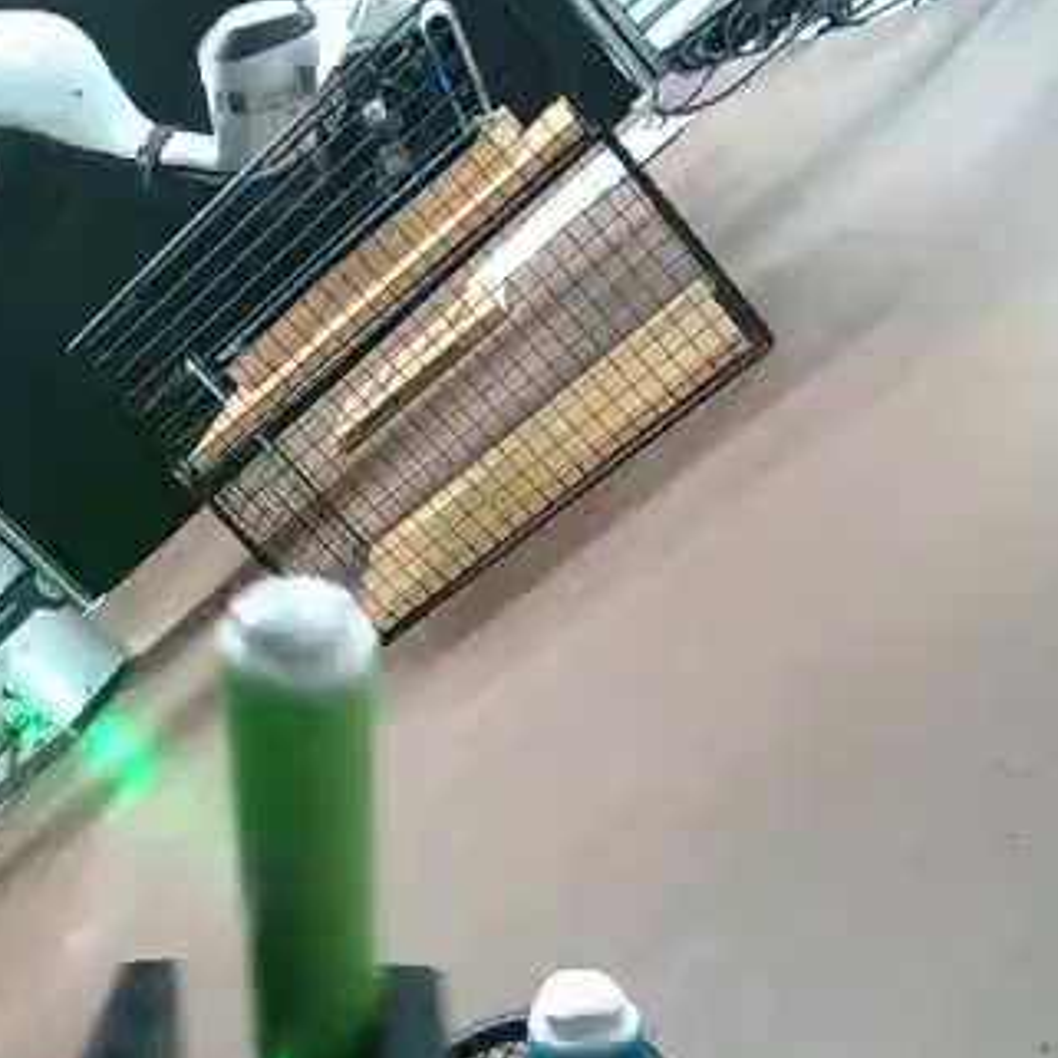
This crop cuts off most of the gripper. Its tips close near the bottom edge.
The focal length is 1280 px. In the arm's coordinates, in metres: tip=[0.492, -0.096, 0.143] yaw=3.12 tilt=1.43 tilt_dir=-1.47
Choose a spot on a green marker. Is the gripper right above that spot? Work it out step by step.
Green marker: pixel (298, 641)
Going straight down, the gripper lands: below the image
Error right in the image ≈ 0.039 m
Error up in the image ≈ -0.015 m (measured in the arm's xy plane; from this camera angle, the point appears above the landing spot)
Image right, in the arm's axes = (cos(yaw), sin(yaw)) = (cos(3.12), sin(3.12)) = (-1.000, 0.022)
Image up, in the arm's axes = (-sin(yaw), cos(yaw)) = (-0.022, -1.000)
Move = error right · image right + error up · image up = 0.039 · (-1.000, 0.022) + (-0.015) · (-0.022, -1.000) = (-0.039, 0.016) m
Target = tip + move = (0.492, -0.096) + (-0.039, 0.016) = (0.453, -0.080) m
Length of the move = √((-0.039)² + 0.016²) = 0.042 m
Lined up (within 0.02 m)? 0.042 ≥ 0.02, so no
